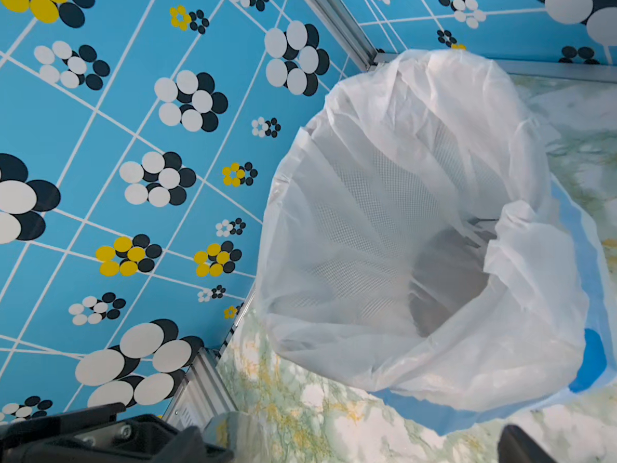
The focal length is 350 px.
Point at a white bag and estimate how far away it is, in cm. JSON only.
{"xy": [421, 294], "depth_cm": 46.6}
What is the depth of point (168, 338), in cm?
73.7
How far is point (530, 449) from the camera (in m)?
0.08
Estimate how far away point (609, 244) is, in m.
0.39
